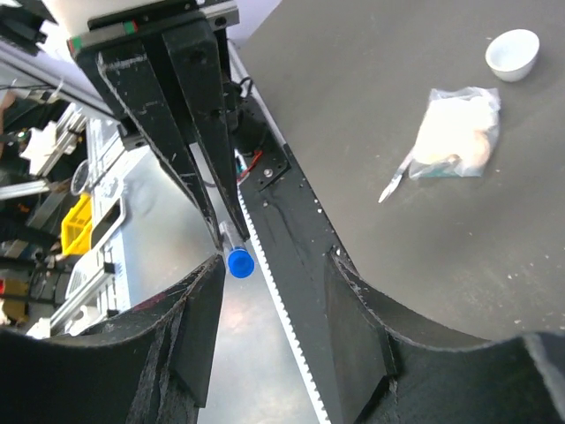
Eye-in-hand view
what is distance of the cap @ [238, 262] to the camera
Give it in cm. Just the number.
17.4
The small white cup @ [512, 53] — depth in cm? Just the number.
35.4
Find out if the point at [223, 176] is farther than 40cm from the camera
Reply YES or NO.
NO.
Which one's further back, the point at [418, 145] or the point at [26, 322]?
point at [26, 322]
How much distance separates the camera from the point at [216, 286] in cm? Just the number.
12.9
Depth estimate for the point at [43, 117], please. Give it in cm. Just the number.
142.7
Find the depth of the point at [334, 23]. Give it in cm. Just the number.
57.5
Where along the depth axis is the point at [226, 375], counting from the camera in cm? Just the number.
50.9
